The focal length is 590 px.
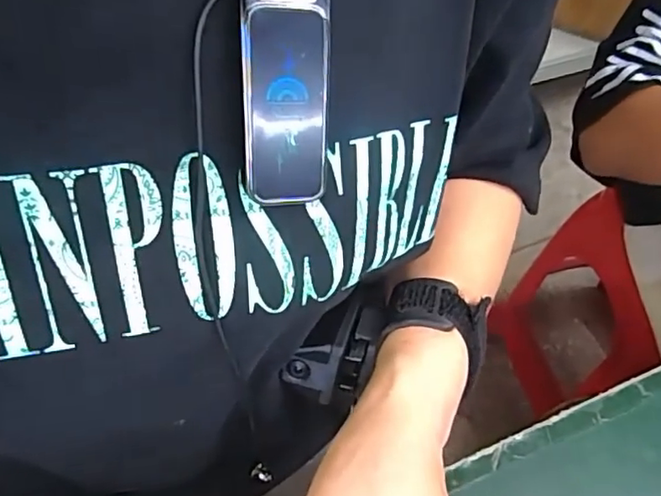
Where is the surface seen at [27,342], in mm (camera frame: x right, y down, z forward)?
(-97, 31, 196)

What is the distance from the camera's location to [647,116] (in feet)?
1.60

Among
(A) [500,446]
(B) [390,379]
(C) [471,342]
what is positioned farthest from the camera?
(A) [500,446]

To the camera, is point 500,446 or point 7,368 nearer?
point 7,368

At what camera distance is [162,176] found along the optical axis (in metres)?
0.19

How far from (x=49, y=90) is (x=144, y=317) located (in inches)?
3.14

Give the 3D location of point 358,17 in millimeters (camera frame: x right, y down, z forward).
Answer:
(10, -77, 203)

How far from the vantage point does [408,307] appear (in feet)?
0.89

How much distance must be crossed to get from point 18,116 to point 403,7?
0.13 m

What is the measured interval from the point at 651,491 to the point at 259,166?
10.65 inches

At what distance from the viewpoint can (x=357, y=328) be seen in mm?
293

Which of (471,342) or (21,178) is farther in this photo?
(471,342)

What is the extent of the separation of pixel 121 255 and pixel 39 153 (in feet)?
0.13

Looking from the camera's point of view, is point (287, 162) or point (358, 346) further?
point (358, 346)

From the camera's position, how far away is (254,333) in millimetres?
228

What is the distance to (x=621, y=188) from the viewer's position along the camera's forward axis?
0.77 meters

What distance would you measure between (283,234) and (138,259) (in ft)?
0.16

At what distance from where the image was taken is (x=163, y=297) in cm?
20.9

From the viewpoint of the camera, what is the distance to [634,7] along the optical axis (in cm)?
53.9

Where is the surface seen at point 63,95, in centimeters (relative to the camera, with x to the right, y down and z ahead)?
(-7.2, -4.1, 16.9)

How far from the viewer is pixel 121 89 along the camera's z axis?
0.18 metres

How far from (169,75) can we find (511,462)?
0.836ft

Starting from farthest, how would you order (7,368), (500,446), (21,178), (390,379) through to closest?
(500,446) > (390,379) > (7,368) > (21,178)
